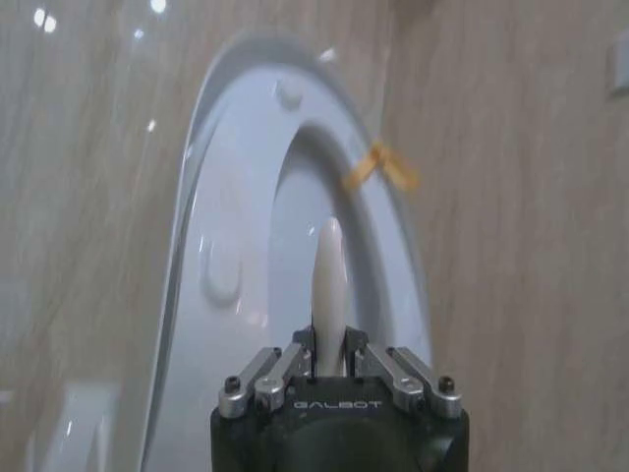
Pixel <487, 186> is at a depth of 75.0 cm.
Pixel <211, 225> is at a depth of 28.2 cm.
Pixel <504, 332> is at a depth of 66.6 cm.
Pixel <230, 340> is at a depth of 26.7 cm.
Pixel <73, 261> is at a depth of 48.0 cm.
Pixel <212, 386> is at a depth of 25.2 cm.
